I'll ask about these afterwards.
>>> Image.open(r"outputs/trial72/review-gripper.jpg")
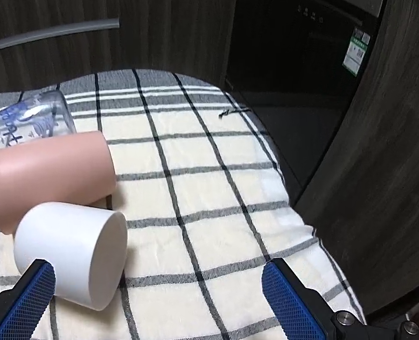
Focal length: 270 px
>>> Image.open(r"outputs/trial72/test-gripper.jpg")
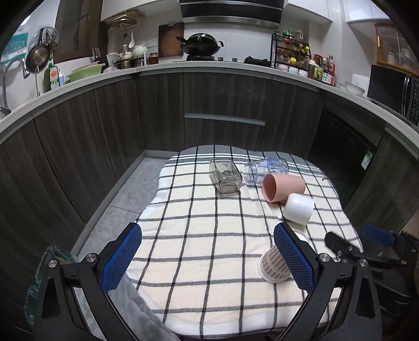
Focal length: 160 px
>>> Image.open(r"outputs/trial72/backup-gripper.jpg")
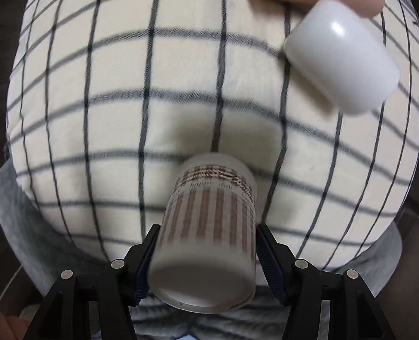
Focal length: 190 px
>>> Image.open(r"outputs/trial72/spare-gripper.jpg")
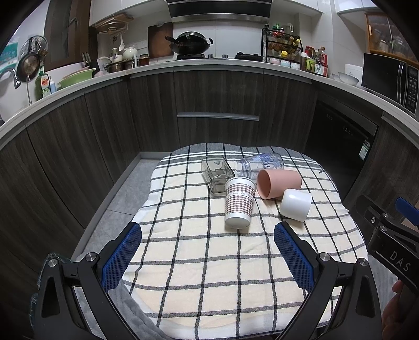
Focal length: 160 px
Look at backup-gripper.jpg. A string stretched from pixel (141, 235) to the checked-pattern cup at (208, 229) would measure 12.1 cm.
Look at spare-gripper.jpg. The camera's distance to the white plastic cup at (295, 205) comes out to 29.9 cm.
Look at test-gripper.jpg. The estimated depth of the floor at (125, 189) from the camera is 109.6 cm.
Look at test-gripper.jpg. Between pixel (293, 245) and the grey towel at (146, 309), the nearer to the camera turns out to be pixel (293, 245).
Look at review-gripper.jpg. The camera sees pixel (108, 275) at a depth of 15.4 cm.
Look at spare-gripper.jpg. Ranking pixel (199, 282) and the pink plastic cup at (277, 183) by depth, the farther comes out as the pink plastic cup at (277, 183).
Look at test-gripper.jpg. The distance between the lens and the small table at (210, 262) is 27.1 cm.
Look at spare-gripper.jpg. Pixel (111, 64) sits 111.5 cm from the camera.
